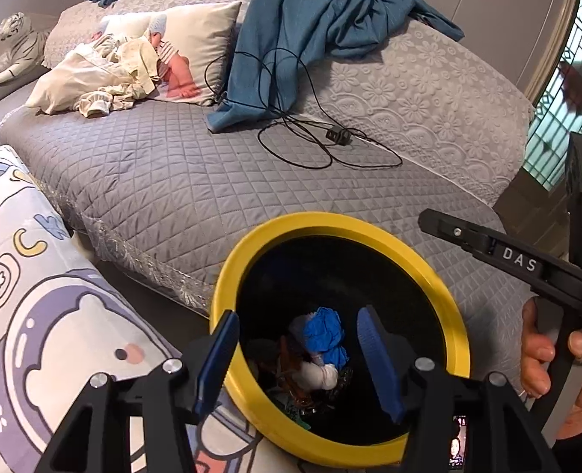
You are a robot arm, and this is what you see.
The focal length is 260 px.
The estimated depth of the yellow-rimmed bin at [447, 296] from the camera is 0.27 m.
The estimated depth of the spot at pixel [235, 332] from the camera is 0.11 m.
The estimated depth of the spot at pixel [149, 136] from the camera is 0.53 m.
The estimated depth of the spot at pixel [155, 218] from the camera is 0.41 m.
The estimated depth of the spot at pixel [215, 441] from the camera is 0.13 m.
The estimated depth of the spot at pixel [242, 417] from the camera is 0.15 m.
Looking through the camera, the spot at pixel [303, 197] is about 0.49 m away.
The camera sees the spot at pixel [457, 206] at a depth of 0.66 m.
